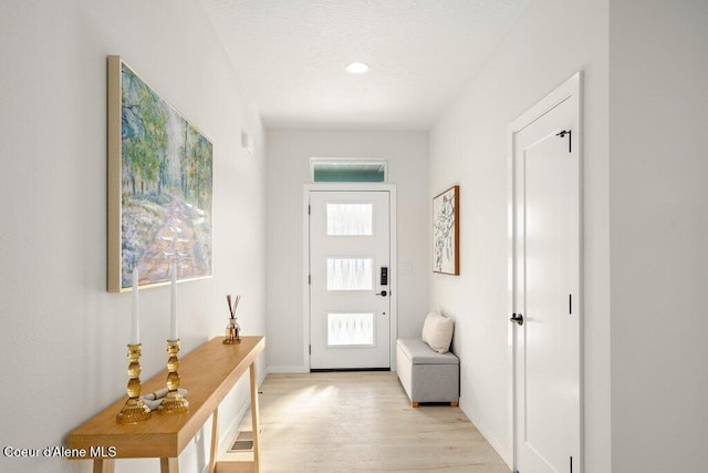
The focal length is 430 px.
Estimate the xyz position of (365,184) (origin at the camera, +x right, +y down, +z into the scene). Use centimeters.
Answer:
(13, -59, 485)

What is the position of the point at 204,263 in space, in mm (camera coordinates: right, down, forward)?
(-829, 147, 2373)

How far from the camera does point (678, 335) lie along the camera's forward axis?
162 centimetres

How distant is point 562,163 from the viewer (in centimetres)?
198

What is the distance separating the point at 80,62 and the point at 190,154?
0.90 meters

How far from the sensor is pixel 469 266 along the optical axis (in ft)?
11.3

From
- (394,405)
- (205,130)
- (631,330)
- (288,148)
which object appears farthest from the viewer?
(288,148)

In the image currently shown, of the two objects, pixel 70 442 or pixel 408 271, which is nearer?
pixel 70 442

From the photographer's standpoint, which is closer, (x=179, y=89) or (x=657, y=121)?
(x=657, y=121)

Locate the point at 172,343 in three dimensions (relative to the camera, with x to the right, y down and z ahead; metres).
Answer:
(-0.58, 0.34, 1.37)

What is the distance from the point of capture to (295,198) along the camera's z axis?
190 inches

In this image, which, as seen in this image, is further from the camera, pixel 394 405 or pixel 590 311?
pixel 394 405

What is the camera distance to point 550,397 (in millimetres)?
2115

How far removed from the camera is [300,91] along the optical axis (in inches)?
145

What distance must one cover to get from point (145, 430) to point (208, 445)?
1.49 m

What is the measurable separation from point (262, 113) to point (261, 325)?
214 cm

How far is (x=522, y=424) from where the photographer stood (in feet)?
8.11

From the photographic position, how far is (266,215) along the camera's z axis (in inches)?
187

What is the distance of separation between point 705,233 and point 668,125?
430mm

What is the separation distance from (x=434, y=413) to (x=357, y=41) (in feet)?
9.53

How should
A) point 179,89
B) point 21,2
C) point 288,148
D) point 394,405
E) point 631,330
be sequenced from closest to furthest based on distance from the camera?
point 21,2
point 631,330
point 179,89
point 394,405
point 288,148

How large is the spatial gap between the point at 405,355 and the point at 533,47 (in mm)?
2747

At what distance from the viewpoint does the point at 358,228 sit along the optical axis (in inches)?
191
